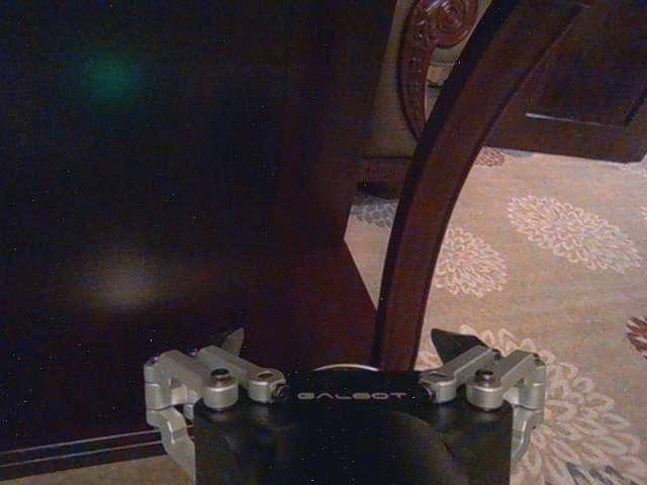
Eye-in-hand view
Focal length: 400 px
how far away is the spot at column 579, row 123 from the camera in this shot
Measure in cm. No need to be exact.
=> Looks like 184 cm.
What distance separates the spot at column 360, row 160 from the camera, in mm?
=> About 858 mm from the camera.
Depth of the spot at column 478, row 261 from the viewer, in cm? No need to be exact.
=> About 114 cm.
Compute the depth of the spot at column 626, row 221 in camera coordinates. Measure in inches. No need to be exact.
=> Depth: 58 in.
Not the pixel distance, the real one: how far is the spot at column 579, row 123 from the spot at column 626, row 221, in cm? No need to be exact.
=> Estimated: 61 cm.
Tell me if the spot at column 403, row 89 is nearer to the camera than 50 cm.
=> no
